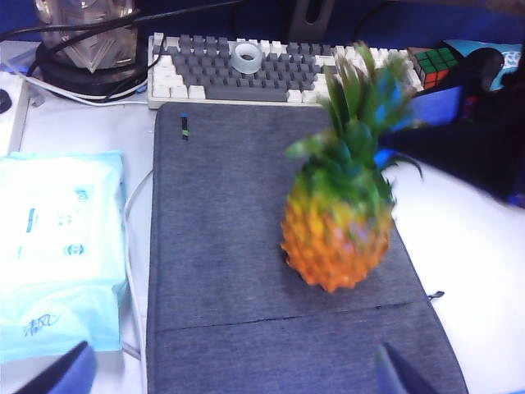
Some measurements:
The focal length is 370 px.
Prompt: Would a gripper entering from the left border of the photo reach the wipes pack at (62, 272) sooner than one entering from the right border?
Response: yes

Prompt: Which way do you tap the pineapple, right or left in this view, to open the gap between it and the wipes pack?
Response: right

